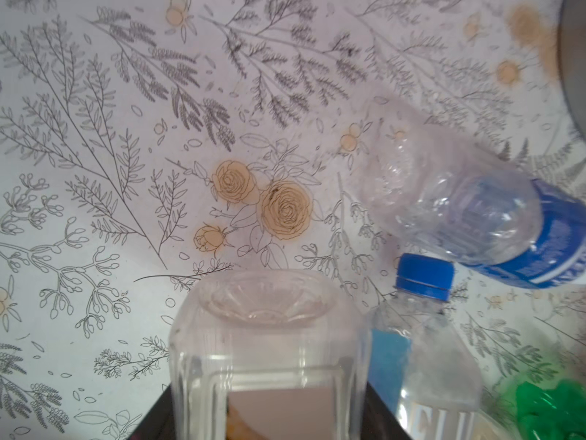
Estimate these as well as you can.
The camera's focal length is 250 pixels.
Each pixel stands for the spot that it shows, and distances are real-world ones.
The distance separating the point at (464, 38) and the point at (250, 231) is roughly 22 centimetres.
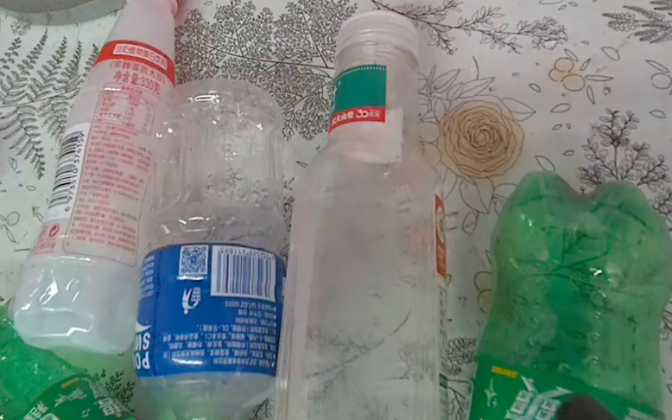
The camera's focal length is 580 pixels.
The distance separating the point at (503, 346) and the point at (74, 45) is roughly 30 centimetres.
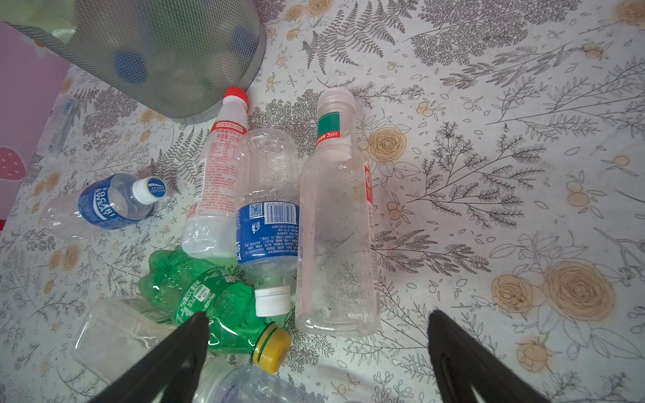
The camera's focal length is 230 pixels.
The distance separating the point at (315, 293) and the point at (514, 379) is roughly 12 centimetres.
